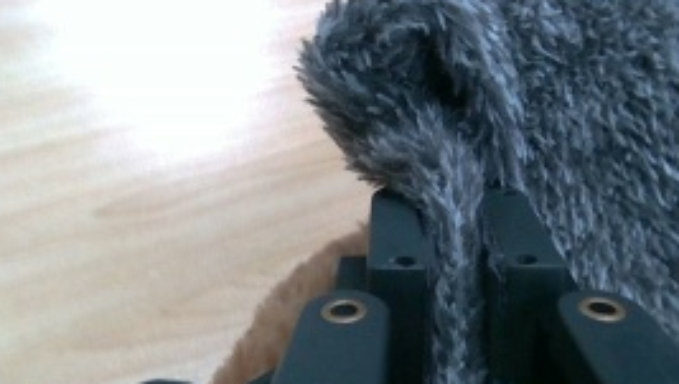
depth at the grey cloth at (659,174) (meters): 0.133
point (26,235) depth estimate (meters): 0.228
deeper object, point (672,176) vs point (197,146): point (197,146)
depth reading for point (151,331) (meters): 0.206
